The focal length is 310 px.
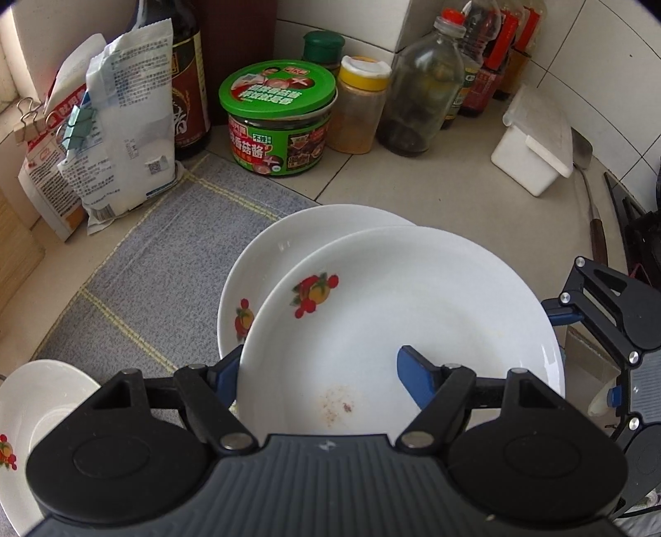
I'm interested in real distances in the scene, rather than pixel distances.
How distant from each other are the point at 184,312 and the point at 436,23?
321mm

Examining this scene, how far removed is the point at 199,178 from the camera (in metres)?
0.260

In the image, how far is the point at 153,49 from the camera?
0.489ft

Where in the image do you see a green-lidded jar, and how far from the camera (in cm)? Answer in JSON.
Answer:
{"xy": [281, 119], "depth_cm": 21.2}

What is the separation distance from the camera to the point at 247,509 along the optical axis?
0.133 ft

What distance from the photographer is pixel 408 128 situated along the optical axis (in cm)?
28.7

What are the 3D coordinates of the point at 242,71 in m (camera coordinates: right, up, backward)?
(-0.080, 0.195, -0.235)

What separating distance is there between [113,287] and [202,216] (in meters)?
0.097

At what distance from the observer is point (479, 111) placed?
1.257 ft

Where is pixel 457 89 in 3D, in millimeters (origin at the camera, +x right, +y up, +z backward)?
(126, 181, -236)

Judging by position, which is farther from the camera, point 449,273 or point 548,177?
point 548,177

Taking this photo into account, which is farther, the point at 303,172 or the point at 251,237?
the point at 303,172

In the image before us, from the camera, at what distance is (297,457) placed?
0.055m

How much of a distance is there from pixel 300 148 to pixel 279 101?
4.9 centimetres

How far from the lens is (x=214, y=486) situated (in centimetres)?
4.5

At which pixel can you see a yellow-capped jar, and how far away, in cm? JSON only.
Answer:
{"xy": [360, 107], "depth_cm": 25.8}

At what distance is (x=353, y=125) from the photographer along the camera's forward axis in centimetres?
27.7

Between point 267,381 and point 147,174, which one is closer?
point 267,381

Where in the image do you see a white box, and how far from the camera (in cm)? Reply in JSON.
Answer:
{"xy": [533, 145], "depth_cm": 27.6}

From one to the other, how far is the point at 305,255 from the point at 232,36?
22.8cm
